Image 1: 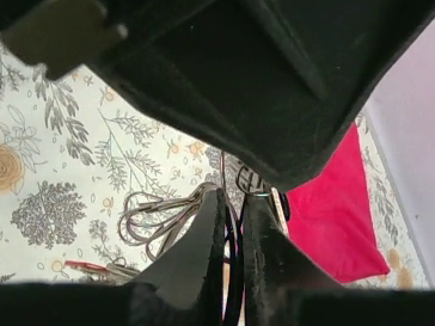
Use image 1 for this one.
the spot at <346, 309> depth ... 3.3 cm.
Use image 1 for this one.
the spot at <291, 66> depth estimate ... 8.5 cm.
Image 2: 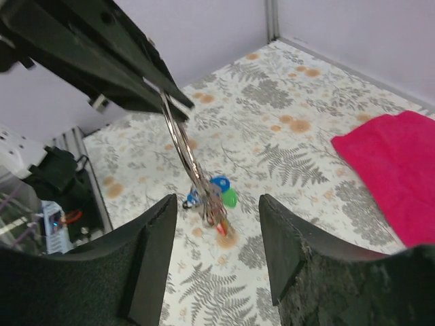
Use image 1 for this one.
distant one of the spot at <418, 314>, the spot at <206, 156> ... The spot at <206, 156>.
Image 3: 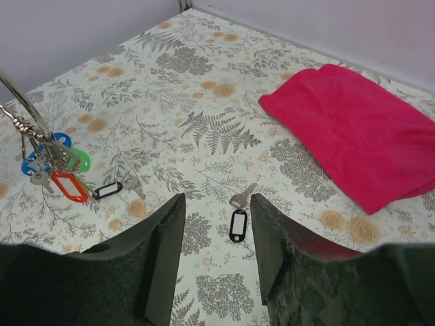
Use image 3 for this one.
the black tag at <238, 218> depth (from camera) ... 37.4 cm.
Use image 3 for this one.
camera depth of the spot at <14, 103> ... 59.9 cm.
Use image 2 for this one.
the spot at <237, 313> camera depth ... 39.5 cm.
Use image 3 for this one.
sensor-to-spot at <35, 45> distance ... 64.5 cm.
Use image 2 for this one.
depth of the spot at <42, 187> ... 48.5 cm.
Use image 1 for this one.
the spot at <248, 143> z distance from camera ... 10.4 cm.
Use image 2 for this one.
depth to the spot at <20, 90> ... 67.6 cm.
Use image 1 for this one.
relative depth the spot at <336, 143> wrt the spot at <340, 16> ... 3.5 cm.
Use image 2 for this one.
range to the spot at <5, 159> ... 44.4 cm.
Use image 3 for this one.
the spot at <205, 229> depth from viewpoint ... 37.2 cm.
